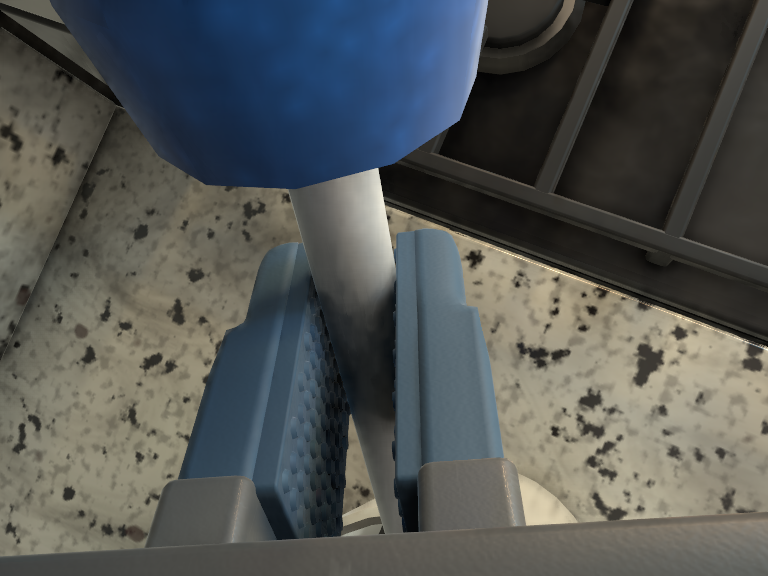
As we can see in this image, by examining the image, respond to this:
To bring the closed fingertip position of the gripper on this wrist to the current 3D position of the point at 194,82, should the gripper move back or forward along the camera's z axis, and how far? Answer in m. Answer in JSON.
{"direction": "back", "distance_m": 0.067}

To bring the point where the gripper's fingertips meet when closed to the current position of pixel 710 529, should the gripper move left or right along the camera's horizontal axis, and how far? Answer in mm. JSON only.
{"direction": "right", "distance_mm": 33}

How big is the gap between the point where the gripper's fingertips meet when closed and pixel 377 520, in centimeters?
9.5

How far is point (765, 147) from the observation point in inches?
13.43

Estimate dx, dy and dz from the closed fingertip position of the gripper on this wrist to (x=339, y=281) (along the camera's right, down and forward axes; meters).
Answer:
(-0.005, -0.006, -0.027)

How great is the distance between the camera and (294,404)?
0.09 metres

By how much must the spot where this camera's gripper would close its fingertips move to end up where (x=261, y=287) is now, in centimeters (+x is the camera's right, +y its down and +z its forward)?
(-1.8, -0.5, -2.1)

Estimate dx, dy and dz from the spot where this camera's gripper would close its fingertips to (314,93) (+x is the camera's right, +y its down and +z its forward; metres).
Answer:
(-0.004, -0.024, -0.066)

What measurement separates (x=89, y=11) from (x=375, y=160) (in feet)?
0.10

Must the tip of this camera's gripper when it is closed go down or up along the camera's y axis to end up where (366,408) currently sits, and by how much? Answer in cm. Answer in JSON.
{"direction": "down", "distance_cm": 1.8}

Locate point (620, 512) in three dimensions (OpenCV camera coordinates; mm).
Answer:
(119, 113, 332)

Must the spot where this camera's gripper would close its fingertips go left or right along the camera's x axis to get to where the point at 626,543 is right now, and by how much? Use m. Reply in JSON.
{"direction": "right", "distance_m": 0.025}

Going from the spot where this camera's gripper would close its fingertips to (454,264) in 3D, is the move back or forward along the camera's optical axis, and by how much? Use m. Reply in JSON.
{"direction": "back", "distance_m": 0.022}

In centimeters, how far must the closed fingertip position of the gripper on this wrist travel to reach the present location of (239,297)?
28.1

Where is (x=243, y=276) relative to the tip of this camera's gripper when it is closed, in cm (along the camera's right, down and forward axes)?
(-8.3, -1.2, 26.9)

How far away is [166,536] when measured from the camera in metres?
0.07

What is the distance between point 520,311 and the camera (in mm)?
359

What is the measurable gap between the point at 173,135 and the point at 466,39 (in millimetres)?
33

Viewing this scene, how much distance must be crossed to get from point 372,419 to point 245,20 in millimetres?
86

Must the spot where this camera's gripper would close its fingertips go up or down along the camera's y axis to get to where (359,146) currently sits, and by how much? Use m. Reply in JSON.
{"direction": "up", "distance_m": 0.020}
